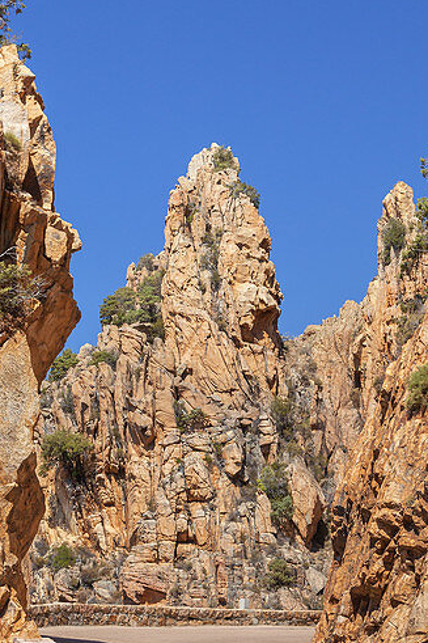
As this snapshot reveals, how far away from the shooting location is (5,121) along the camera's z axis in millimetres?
25839

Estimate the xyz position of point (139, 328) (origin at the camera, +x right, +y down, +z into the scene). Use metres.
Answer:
(-4.22, 0.40, 59.53)

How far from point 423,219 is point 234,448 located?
1752cm

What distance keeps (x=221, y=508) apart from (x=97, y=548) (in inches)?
301

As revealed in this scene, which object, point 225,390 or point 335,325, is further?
point 335,325

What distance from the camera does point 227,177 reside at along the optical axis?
65.1 meters

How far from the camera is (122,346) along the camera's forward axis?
58278mm

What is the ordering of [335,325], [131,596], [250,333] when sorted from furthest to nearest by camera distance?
[335,325]
[250,333]
[131,596]

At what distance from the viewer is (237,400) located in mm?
55883

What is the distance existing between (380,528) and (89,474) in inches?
1333

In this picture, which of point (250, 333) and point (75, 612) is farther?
point (250, 333)

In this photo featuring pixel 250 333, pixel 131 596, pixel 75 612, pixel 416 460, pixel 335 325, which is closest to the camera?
pixel 416 460

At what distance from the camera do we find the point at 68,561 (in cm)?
5238

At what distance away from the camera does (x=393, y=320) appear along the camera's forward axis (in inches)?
1941

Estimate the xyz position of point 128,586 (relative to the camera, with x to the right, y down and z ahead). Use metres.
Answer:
(-4.02, 12.50, 49.11)

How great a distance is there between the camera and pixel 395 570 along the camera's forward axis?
22860mm

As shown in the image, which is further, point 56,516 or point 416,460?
point 56,516

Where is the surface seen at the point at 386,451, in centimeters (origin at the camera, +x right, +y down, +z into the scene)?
(430, 325, 2634)

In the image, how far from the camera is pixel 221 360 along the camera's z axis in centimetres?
5671

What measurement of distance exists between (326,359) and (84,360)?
15865 millimetres

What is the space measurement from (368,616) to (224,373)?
108ft

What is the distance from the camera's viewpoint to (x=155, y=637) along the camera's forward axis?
32096 mm

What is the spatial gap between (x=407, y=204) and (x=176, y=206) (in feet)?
45.7
